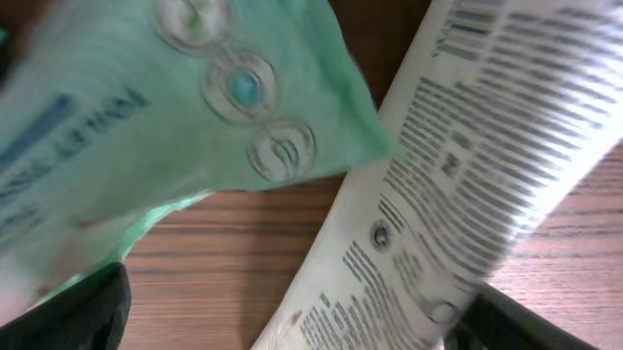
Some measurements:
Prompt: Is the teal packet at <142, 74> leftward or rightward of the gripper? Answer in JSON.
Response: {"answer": "left"}

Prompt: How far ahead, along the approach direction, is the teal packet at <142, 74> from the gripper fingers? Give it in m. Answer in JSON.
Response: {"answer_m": 0.011}

